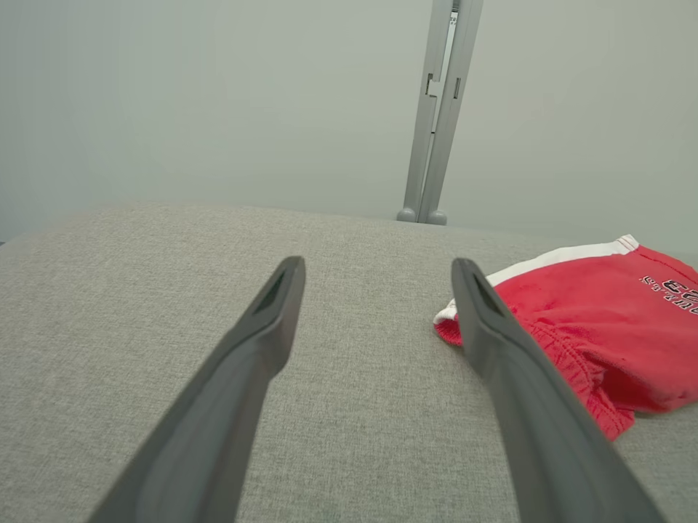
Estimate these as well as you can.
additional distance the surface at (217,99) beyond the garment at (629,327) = 448 mm.
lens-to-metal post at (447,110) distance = 637 mm.
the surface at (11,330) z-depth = 262 mm.
